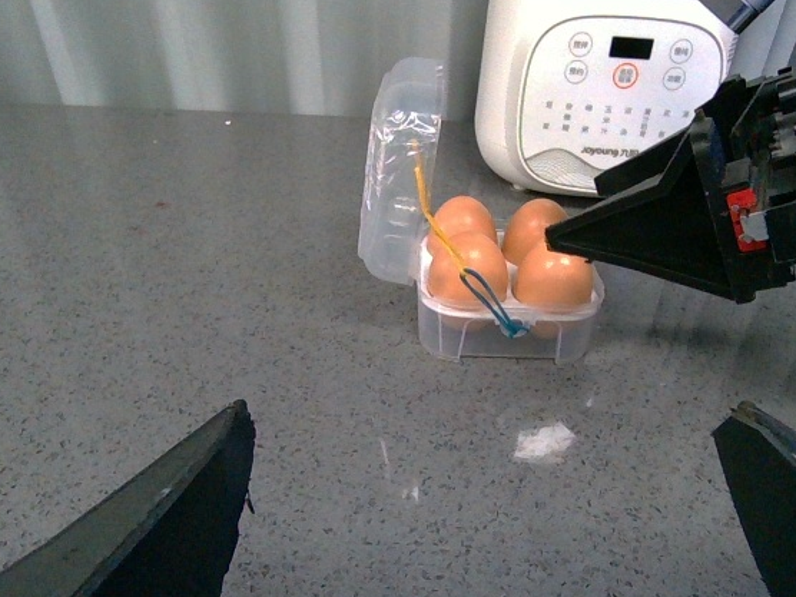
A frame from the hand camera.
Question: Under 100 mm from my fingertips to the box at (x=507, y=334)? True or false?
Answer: false

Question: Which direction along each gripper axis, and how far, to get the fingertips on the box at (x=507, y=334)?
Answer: 29 mm right; 94 mm down; 173 mm forward

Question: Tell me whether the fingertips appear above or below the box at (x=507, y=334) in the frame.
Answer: below

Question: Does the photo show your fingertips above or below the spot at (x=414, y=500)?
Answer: above

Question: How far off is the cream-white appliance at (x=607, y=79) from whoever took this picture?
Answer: 427 mm

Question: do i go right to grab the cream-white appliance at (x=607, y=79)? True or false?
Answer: true

